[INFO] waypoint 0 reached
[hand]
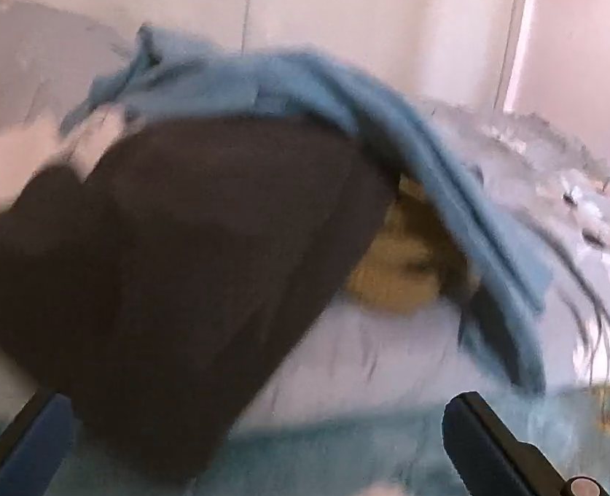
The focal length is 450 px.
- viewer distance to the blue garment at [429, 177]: 28 cm
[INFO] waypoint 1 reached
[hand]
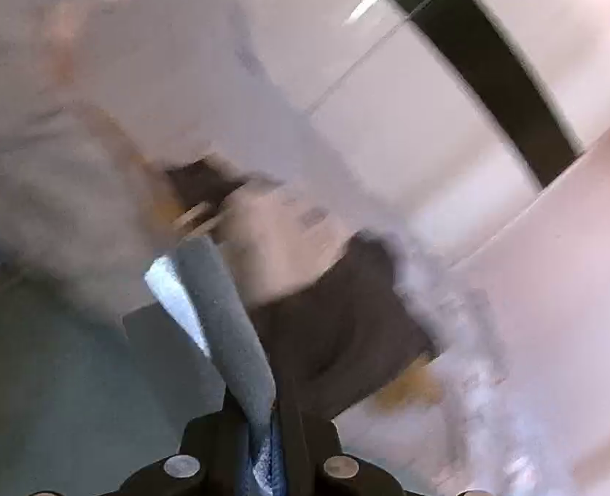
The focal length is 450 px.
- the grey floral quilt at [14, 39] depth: 31 cm
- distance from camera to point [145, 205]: 41 cm
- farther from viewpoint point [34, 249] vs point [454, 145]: point [454, 145]
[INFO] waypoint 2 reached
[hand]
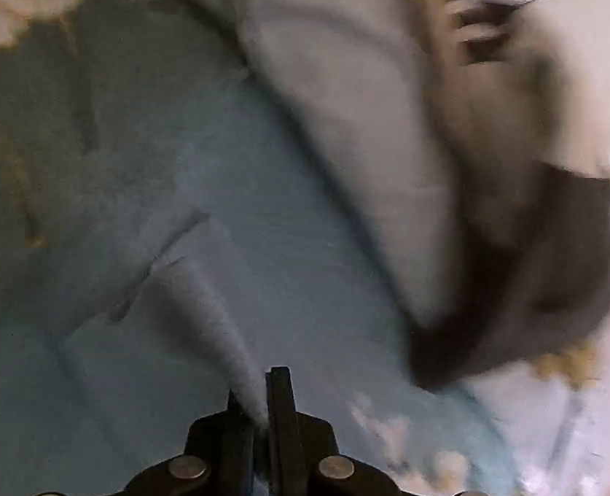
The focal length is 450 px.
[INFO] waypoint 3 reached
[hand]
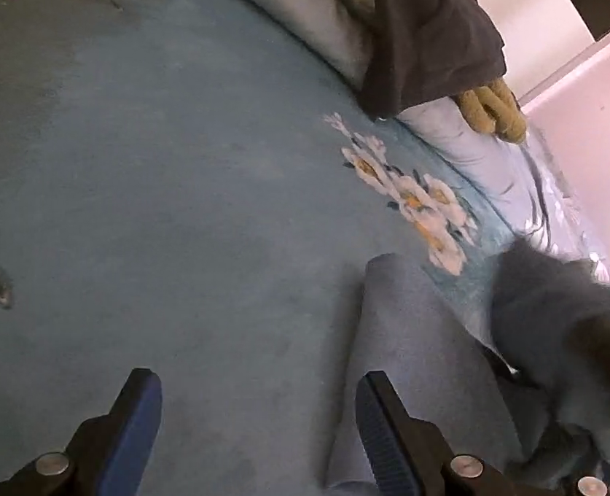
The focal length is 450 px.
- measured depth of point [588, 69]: 284 cm
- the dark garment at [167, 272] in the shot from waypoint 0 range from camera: 21 cm
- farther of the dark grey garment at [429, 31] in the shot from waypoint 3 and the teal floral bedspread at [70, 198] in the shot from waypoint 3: the dark grey garment
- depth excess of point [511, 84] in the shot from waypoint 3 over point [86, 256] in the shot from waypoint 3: 169 cm
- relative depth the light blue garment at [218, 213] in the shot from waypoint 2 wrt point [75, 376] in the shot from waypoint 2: 7 cm
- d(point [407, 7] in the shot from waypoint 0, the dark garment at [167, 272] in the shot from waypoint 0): 155 cm
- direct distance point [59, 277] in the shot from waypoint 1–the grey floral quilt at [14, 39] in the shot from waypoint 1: 22 cm
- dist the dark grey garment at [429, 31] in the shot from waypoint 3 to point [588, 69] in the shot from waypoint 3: 346 cm
